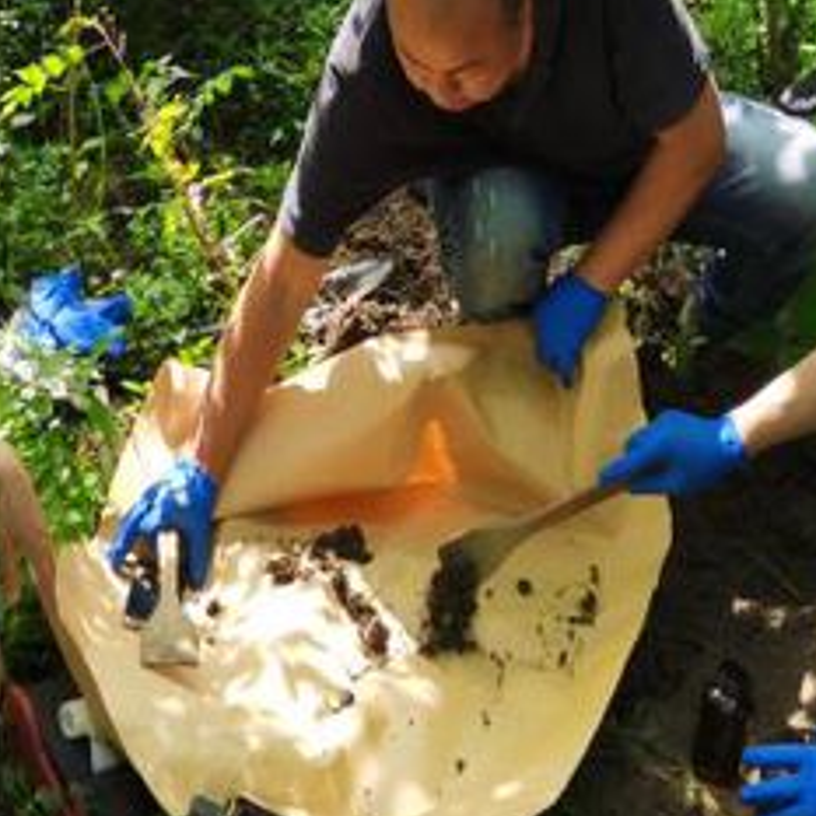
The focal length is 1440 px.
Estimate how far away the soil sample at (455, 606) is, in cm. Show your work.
Edge pixels: (458, 543), (441, 655)
Physical size ≈ 20.1 cm
Size in the image = √((458 − 441)² + (655 − 543)²) = 113 px
Distance = focal length × physical size / size in the image = 1440 × 20.1 / 113 = 256.1 cm
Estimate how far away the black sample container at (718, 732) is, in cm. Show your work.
Edge pixels: (732, 660), (714, 787)
Physical size ≈ 21.1 cm
Size in the image = √((732 − 714)² + (787 − 660)²) = 128 px
Distance = focal length × physical size / size in the image = 1440 × 21.1 / 128 = 237.4 cm
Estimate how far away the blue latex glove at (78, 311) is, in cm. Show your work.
Edge pixels: (24, 299), (128, 325)
Physical size ≈ 21.6 cm
Size in the image = √((128 − 24)² + (325 − 299)²) = 107 px
Distance = focal length × physical size / size in the image = 1440 × 21.6 / 107 = 290.7 cm
